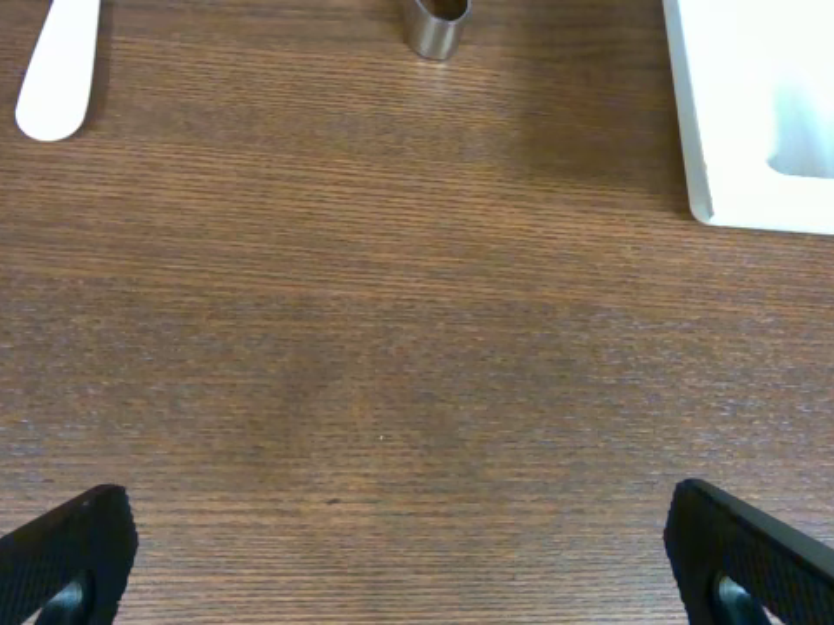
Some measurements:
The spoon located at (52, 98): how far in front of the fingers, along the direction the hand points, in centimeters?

approximately 13 centimeters

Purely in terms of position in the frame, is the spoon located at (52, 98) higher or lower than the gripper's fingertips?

higher

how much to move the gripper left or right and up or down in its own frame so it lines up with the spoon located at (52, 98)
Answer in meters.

left 0.12 meters, up 0.05 meters

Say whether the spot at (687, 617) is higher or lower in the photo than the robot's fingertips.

lower

